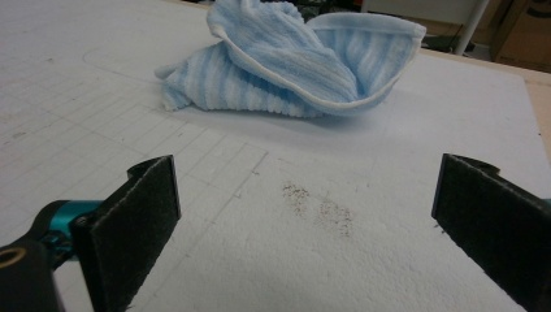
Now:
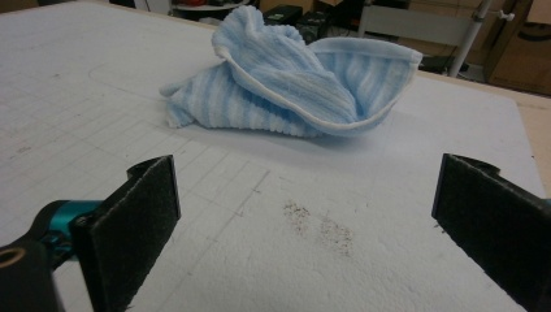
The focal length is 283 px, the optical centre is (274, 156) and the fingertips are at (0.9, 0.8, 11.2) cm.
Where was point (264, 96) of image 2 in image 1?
[261, 75]
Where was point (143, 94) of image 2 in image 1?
[138, 77]
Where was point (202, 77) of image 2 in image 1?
[197, 57]
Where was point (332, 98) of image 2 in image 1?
[331, 76]
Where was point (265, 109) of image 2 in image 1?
[263, 90]
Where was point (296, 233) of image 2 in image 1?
[296, 214]
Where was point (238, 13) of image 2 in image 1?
out of view
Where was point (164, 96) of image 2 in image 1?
[159, 79]
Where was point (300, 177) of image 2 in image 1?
[300, 158]
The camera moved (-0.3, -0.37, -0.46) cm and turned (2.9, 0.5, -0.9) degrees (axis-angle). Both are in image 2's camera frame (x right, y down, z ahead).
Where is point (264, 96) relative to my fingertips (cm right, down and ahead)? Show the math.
Same point in image 1: (261, 75)
Lens distortion: small
Corrected for the turn = (261, 75) rotated by (-2.9, -0.5, 0.9) degrees = (260, 90)
Shift in y = 90 - 96 = -6 px, too small to triangulate
Depth ~ 23.6 cm
Right of the camera = (x - centre x) * depth / focal length = (264 - 274) * 23.6 / 283 = -0.8 cm
Down from the camera = (y - centre y) * depth / focal length = (96 - 156) * 23.6 / 283 = -5.0 cm
Offset = (right, down, depth) - fingertips = (-0.8, -5.0, 23.6) - (0.9, 0.8, 11.2) = (-1.7, -5.8, 12.4) cm
Between the fingers? no
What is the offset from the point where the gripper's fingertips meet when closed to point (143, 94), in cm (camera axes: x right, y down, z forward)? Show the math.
Same point in image 1: (138, 77)
Lens distortion: small
Corrected for the turn = (138, 77) rotated by (-2.9, -0.5, 0.9) degrees = (138, 90)
Shift in x = 138 - 143 = -5 px, too small to triangulate
Depth ~ 30.4 cm
Right of the camera ~ -14.2 cm
Down from the camera ~ -6.8 cm
Offset = (right, down, depth) - fingertips = (-14.2, -6.8, 30.4) - (0.9, 0.8, 11.2) = (-15.1, -7.6, 19.2) cm
Between the fingers? no
